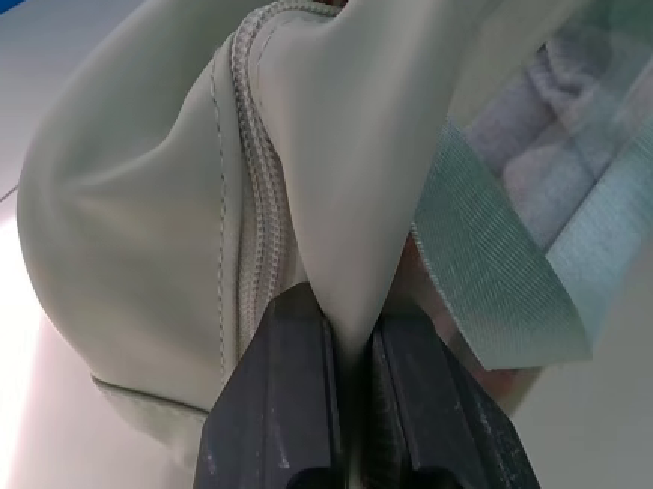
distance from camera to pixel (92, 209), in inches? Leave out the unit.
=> 4.4
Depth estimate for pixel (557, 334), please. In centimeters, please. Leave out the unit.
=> 11.1
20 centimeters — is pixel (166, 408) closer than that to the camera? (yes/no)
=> yes
